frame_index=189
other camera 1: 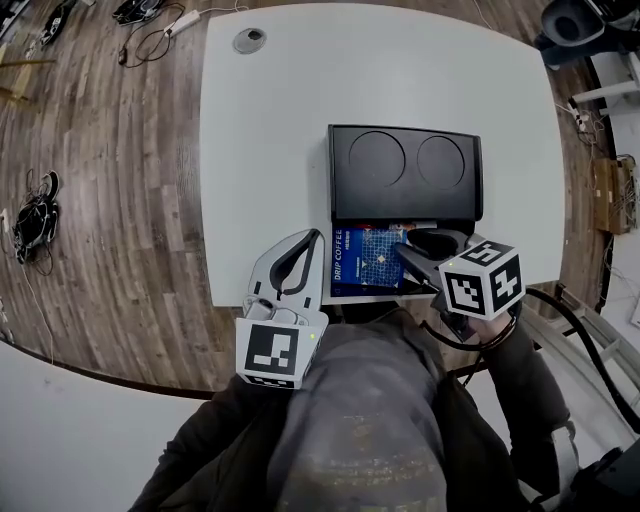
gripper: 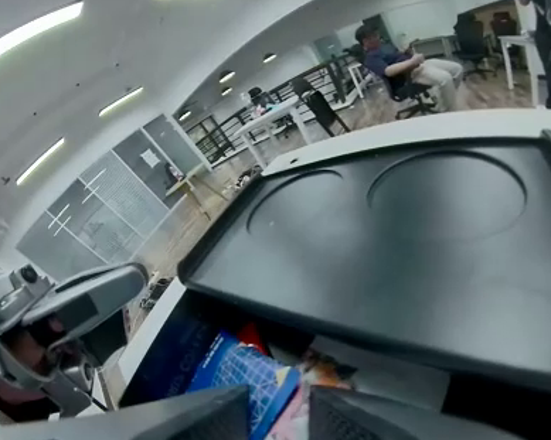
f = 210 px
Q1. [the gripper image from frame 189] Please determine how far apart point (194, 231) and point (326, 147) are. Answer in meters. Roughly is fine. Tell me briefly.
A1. Point (326, 147) lies at a distance from point (194, 231) of about 3.0 m.

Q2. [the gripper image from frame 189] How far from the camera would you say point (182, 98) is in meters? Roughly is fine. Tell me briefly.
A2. Relative to the camera, point (182, 98) sits at a depth of 5.0 m.

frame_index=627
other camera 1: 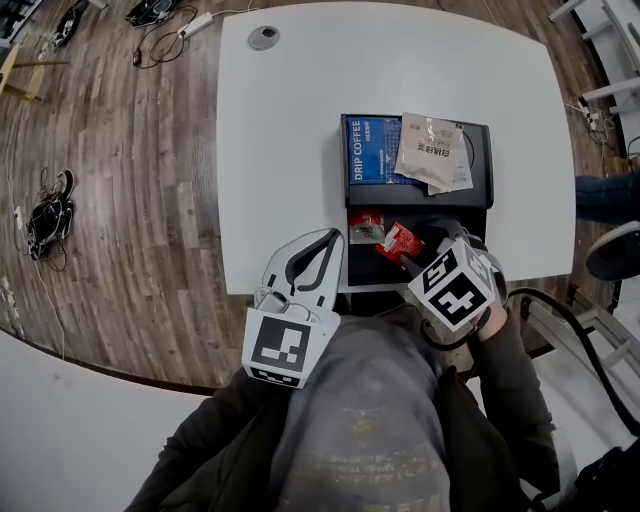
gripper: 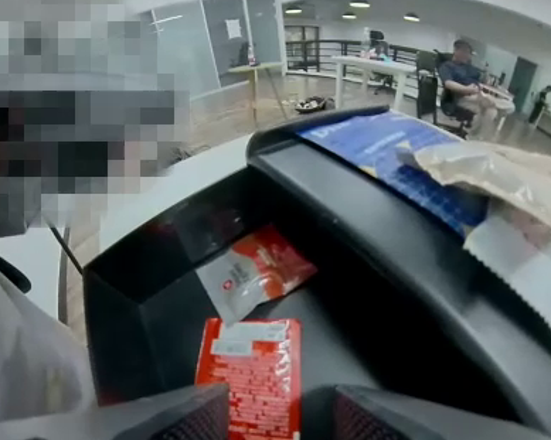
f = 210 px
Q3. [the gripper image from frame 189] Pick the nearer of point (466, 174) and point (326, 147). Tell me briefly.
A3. Comparing point (466, 174) with point (326, 147), the nearer to the camera is point (466, 174).

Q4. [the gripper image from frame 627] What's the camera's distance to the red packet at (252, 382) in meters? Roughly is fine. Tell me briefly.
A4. From the lens, the red packet at (252, 382) is about 0.1 m away.

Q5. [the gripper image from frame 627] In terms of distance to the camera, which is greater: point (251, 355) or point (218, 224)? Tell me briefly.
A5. Of point (251, 355) and point (218, 224), the more remote from the camera is point (218, 224).

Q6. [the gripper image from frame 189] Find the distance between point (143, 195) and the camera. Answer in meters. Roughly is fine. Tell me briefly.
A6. The camera is separated from point (143, 195) by 4.8 m.

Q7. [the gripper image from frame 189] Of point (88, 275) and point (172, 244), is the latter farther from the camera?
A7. yes

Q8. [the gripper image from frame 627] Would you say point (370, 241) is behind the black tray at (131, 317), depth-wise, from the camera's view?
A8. no

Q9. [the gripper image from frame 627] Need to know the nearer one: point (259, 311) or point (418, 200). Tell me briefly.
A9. Of point (259, 311) and point (418, 200), the camera is closer to point (418, 200).

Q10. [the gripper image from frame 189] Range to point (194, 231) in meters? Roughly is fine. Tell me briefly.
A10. Point (194, 231) lies at roughly 3.1 m from the camera.

